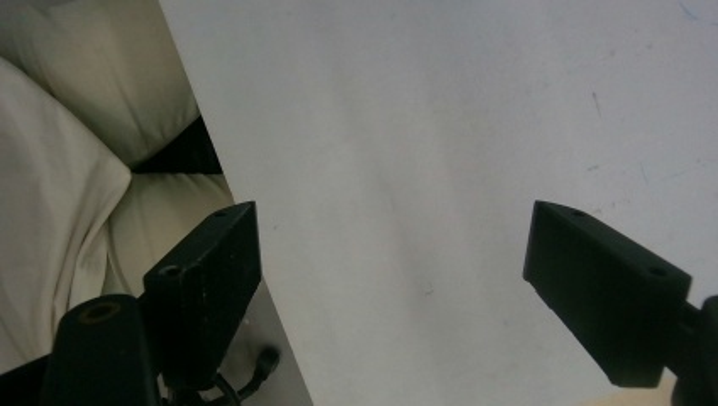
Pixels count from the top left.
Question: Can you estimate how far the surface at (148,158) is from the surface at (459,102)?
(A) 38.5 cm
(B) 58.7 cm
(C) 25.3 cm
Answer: (A) 38.5 cm

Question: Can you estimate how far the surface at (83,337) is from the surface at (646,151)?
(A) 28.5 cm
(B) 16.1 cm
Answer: (A) 28.5 cm

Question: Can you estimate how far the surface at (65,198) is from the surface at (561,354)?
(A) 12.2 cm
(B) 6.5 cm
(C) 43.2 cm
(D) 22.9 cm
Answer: (C) 43.2 cm

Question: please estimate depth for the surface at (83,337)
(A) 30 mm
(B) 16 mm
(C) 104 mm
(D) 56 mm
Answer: (D) 56 mm

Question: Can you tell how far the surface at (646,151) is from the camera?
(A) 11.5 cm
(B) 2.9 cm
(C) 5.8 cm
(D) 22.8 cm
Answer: (D) 22.8 cm

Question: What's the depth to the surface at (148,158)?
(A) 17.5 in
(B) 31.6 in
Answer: (A) 17.5 in

